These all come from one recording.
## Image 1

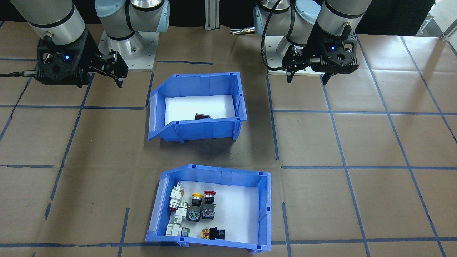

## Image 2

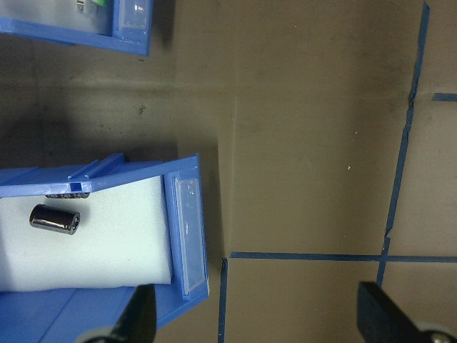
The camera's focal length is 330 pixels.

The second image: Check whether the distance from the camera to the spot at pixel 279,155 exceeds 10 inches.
Yes.
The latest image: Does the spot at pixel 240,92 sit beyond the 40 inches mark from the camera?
No.
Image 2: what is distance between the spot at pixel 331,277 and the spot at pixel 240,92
Around 12.1 inches.
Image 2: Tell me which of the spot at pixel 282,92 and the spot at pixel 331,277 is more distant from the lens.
The spot at pixel 331,277.
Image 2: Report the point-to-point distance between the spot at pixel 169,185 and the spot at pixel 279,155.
Around 6.1 inches.
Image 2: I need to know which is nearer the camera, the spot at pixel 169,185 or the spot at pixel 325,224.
The spot at pixel 169,185.
